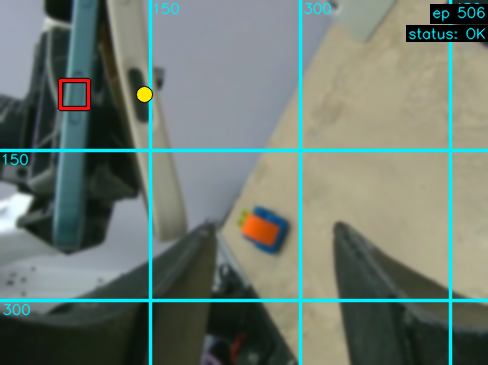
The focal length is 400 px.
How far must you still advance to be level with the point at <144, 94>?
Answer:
around 3.6 centimeters
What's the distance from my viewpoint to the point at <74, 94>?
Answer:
around 13.4 centimeters
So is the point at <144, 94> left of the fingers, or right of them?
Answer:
left
